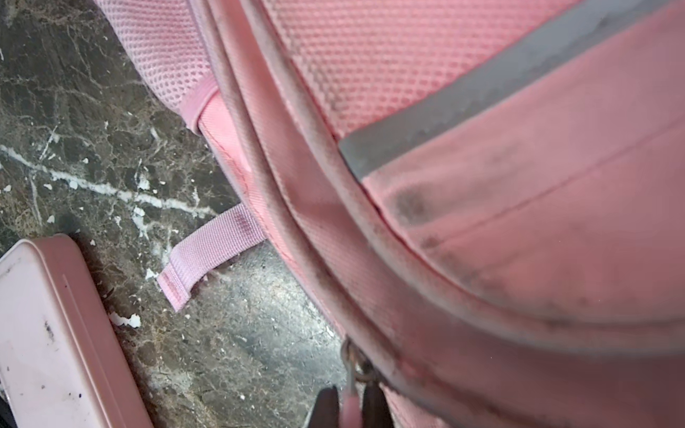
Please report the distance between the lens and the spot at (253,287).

20.8 centimeters

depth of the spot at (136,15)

16.0 centimeters

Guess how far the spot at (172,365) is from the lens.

23.6 centimeters

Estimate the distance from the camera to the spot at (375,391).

8.0 centimeters

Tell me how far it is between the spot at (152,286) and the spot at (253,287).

7.9 centimeters

